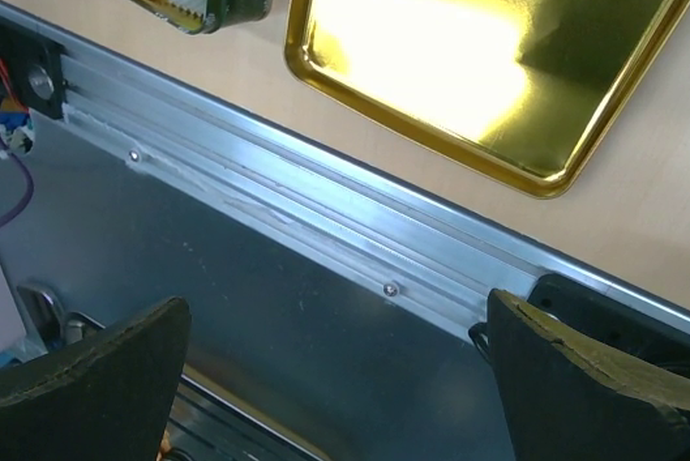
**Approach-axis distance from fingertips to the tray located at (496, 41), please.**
15.3 centimeters in the pointing direction.

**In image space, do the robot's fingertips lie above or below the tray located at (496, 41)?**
The robot's fingertips appear below the tray located at (496, 41) in the picture.

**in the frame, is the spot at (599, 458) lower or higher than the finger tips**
In the frame, the spot at (599, 458) appears lower than the finger tips.

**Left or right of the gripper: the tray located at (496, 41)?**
For the tray located at (496, 41), it's right.

